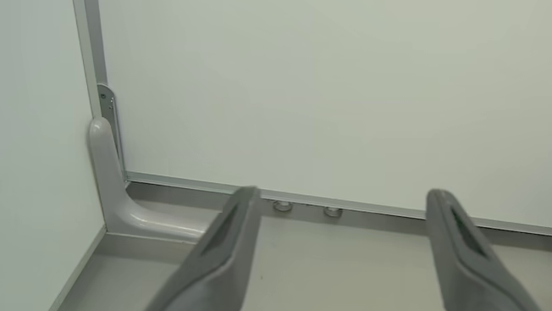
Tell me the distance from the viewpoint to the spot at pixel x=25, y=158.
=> 17.3in
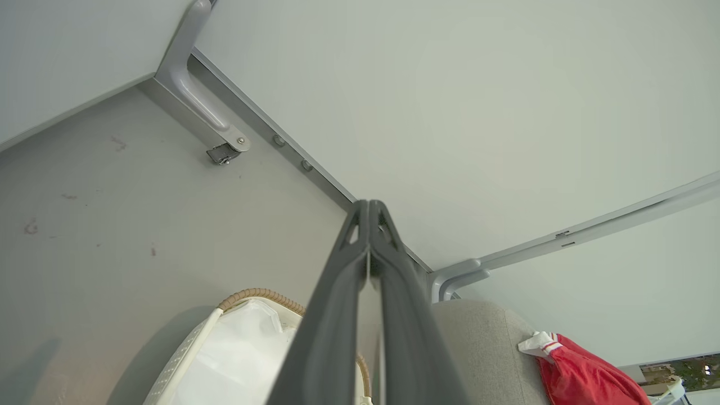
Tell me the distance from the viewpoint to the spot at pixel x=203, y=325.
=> 12.2in
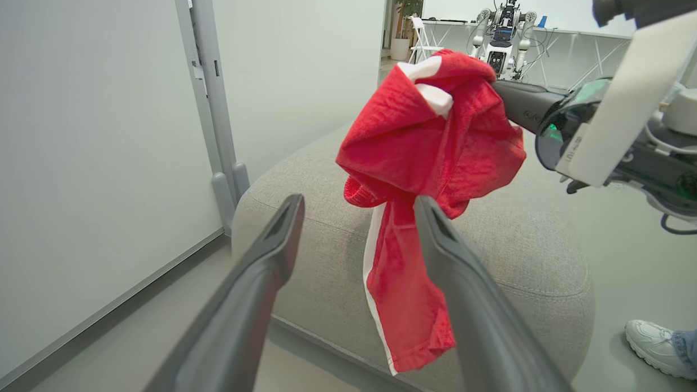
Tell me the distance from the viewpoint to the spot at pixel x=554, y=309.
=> 11.9in
